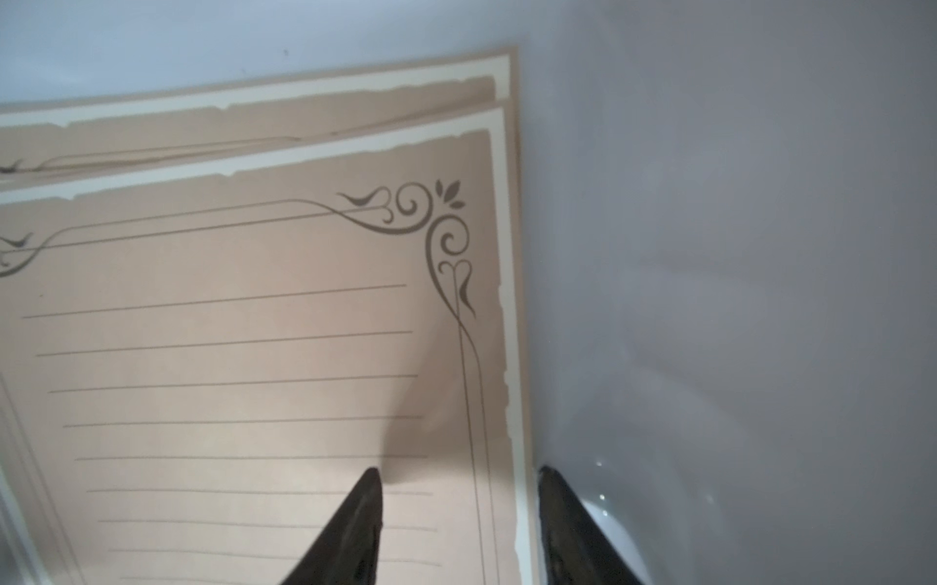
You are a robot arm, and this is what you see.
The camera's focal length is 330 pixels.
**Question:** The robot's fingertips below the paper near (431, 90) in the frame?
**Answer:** yes

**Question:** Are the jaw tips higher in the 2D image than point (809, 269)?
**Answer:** no

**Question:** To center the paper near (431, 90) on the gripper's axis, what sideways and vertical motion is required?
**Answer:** left 0.7 centimeters, up 9.3 centimeters

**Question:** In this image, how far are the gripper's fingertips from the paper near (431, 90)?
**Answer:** ~9.6 centimeters

